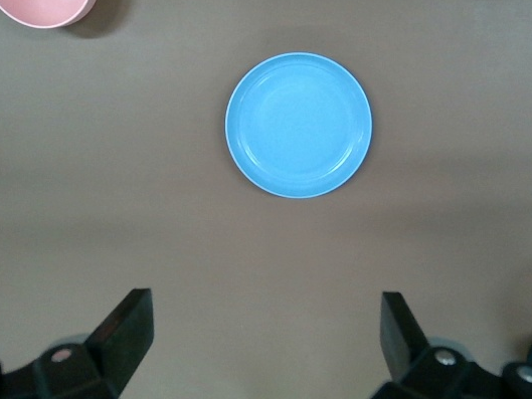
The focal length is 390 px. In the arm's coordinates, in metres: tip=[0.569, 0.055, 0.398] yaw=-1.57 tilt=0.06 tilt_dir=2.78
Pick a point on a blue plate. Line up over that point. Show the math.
Blue plate: pixel (299, 115)
Spot straight below the gripper: (291, 154)
Offset right in the image ≈ 0.011 m
Offset up in the image ≈ 0.055 m
Image right, in the arm's axes = (cos(yaw), sin(yaw)) = (cos(-1.57), sin(-1.57)) = (0.001, -1.000)
Image up, in the arm's axes = (-sin(yaw), cos(yaw)) = (1.000, 0.001)
Move = offset right * image right + offset up * image up = 0.011 * (0.001, -1.000) + 0.055 * (1.000, 0.001) = (0.055, -0.011) m
Target = tip + move = (0.569, 0.055) + (0.055, -0.011) = (0.624, 0.044) m
Distance to move = sqrt(0.055^2 + (-0.011)^2) = 0.056 m
Lined up already (within 0.02 m)? 0.056 >= 0.02, so no
